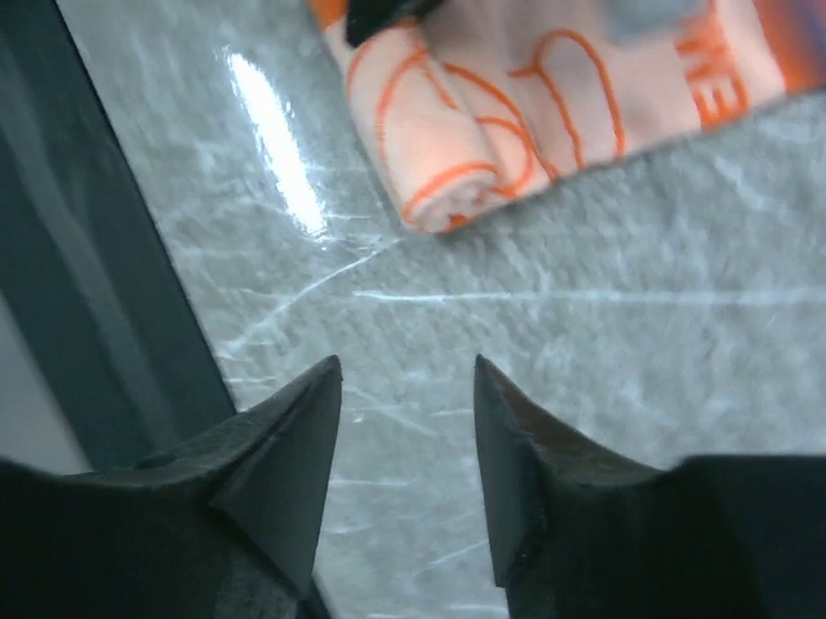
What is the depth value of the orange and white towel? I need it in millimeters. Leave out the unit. 267
